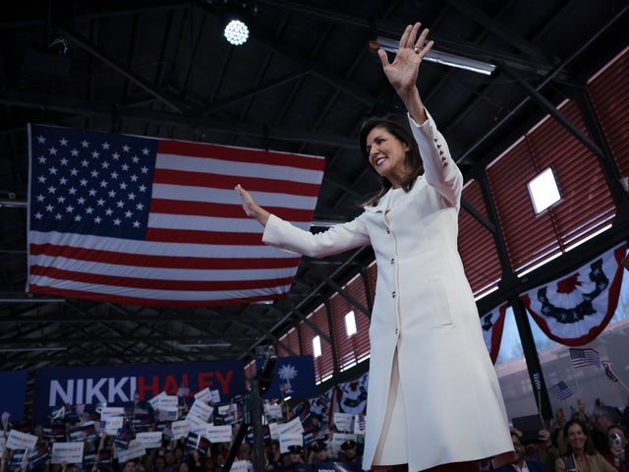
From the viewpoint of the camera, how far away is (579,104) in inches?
289

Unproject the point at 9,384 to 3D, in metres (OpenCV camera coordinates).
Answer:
(-4.65, 2.27, 8.40)

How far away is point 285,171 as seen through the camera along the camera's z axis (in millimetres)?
6721

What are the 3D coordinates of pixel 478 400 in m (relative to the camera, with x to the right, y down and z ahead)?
(0.34, 0.34, 1.13)

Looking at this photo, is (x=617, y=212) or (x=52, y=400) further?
(x=52, y=400)

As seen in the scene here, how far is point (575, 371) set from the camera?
726 cm

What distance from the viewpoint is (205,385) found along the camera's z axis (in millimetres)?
9575

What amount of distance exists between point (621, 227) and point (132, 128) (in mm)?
8327

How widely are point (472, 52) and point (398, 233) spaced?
20.0 feet

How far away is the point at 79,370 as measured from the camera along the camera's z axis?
29.2ft

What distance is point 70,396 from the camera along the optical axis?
8.63 m

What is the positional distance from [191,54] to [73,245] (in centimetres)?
463

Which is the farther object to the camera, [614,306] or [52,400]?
[52,400]

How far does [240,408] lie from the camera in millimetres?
8032

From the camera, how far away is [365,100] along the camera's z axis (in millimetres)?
8396

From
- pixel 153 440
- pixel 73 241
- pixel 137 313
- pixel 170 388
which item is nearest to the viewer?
pixel 73 241

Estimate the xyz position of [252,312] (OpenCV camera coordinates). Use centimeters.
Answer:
(-207, 253, 1820)

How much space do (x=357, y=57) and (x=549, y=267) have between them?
13.8 feet

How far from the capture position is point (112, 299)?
6.35 meters

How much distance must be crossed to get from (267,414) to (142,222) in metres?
3.97

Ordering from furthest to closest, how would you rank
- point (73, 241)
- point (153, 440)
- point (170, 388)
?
point (170, 388)
point (153, 440)
point (73, 241)

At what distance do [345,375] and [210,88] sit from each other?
766 centimetres

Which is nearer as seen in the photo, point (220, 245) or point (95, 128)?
point (220, 245)
